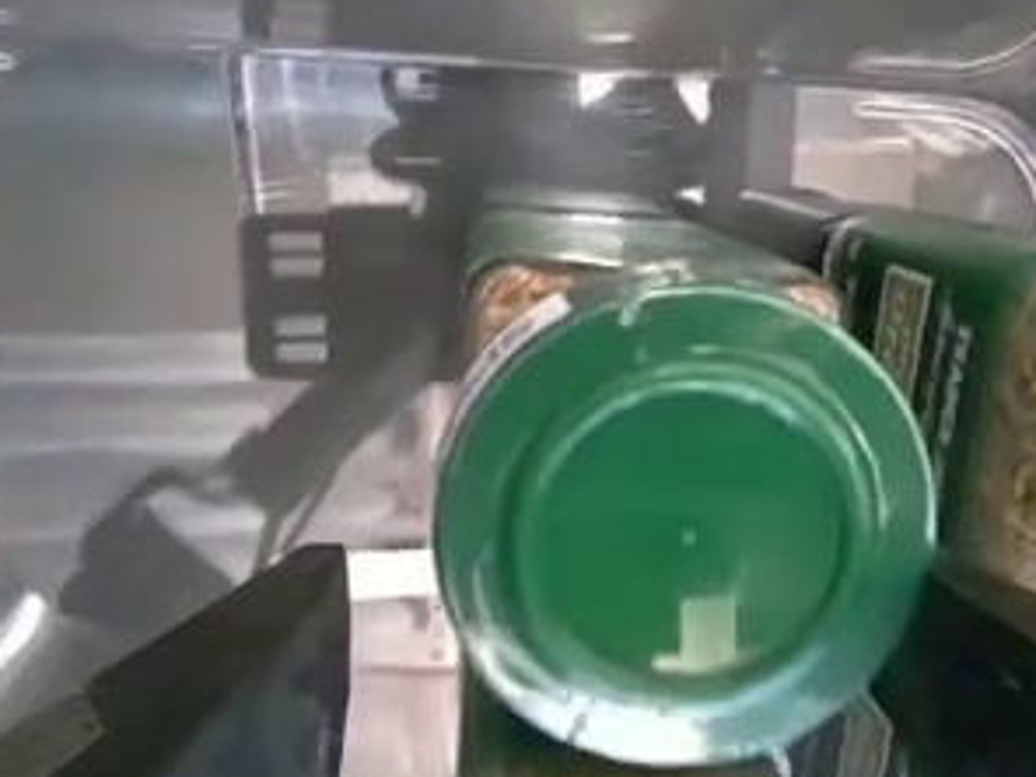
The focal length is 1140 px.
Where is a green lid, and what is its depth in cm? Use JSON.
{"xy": [687, 470], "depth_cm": 9.2}
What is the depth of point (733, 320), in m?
0.09
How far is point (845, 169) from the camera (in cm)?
20.7
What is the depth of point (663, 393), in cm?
9.0
